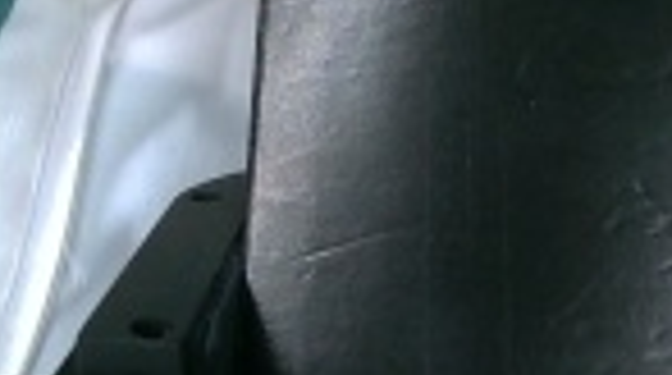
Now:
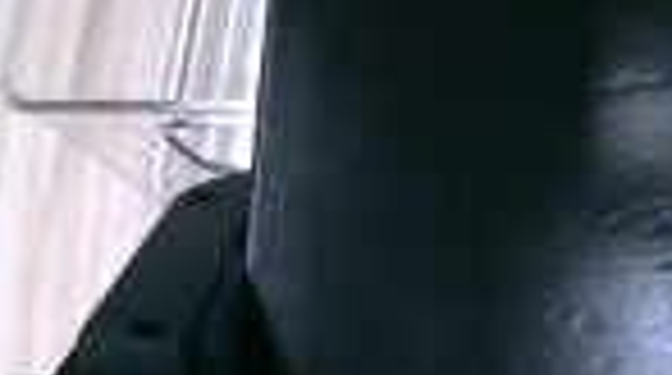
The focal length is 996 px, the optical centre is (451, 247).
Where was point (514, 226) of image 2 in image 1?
moved
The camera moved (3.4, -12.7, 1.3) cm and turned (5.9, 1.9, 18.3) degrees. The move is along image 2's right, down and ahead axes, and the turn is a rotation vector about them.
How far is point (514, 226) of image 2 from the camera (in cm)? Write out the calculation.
In image 1: it moved, so can't triangulate
Depth ~ 8.8 cm
